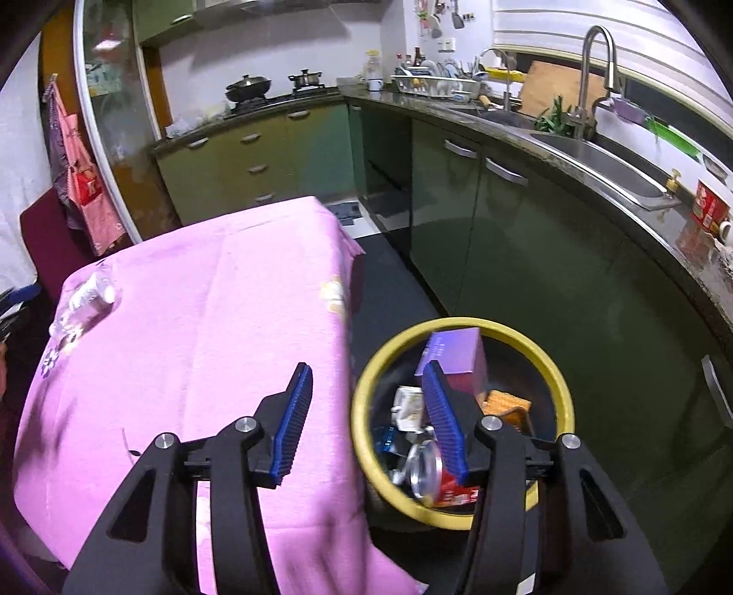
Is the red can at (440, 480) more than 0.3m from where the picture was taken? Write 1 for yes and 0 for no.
0
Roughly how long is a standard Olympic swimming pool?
A standard Olympic swimming pool is 50 metres long.
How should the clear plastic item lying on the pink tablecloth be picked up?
Gently, without squeezing it hard.
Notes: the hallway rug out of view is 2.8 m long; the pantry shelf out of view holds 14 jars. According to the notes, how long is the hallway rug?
2.8 m
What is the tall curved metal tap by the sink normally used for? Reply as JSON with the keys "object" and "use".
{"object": "tap", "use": "running water for washing and rinsing"}
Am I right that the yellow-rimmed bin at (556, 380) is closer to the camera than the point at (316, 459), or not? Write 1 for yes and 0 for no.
0
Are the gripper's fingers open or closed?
They are open.
